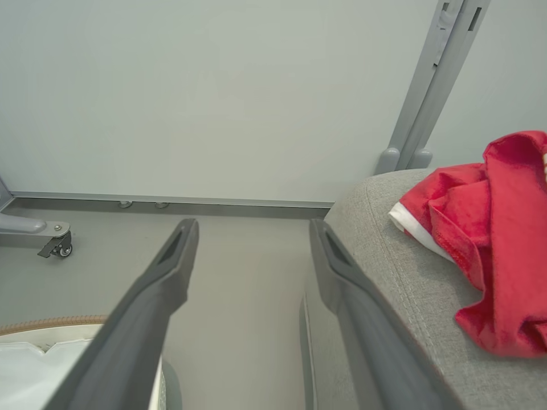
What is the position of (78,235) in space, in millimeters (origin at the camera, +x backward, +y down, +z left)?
(-672, 80, 504)

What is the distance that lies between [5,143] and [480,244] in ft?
2.823

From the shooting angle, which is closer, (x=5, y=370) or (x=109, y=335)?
(x=109, y=335)

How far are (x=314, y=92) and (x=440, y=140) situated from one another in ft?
0.947

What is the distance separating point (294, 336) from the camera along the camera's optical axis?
53.1 cm

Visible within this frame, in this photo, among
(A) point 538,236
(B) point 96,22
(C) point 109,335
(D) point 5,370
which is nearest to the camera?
(C) point 109,335

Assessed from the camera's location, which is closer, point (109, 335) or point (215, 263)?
point (109, 335)

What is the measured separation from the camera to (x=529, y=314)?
0.166 meters

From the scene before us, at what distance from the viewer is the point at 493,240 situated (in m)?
0.203

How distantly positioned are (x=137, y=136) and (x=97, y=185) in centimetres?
19.3

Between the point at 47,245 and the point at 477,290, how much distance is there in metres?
0.752

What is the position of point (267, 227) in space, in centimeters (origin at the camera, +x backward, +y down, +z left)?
(-74.5, 6.0, 1.6)

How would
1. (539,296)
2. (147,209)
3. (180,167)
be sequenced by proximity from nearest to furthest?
(539,296) < (180,167) < (147,209)

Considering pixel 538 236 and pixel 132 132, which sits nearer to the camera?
pixel 538 236

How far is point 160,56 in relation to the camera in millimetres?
482

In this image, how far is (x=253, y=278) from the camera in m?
0.620

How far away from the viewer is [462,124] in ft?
1.944

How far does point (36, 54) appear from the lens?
18.16 inches

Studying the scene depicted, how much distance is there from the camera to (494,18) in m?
0.472

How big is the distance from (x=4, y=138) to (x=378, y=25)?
805 mm

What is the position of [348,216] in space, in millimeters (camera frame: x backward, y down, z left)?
(-347, 13, -90)

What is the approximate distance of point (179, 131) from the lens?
578mm

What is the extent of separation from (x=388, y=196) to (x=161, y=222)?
59.0 cm
